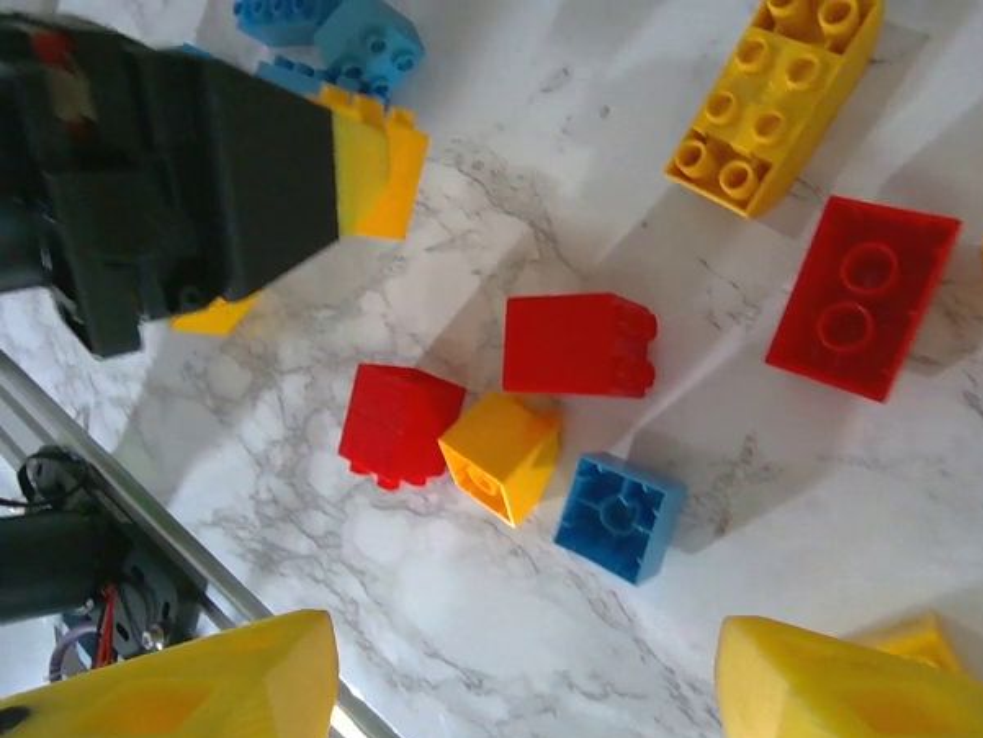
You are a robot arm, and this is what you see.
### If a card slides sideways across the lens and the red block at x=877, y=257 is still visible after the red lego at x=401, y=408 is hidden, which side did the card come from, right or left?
left

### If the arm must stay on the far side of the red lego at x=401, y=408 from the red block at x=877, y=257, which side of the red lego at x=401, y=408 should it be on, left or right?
left

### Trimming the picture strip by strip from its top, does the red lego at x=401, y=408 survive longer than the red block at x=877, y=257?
yes

